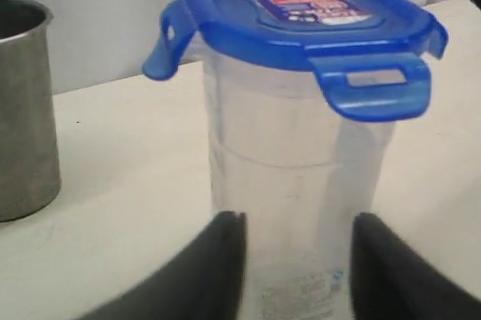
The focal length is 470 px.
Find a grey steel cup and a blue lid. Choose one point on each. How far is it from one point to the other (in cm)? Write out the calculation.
Grey steel cup: pixel (30, 182), depth ≈ 29.6 cm
Blue lid: pixel (330, 26), depth ≈ 14.7 cm
Gap in the image plane ≈ 18.9 cm
Depth gap = 29.6 - 14.7 = 14.9 cm
Total distance = √(gap in the image plane² + depth gap²) = √(18.9² + 14.9²) = 24.1 cm
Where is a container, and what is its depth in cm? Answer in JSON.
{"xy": [314, 68], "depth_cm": 12.8}
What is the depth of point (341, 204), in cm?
18.2
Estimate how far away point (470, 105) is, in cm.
49.3
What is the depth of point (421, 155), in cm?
40.5
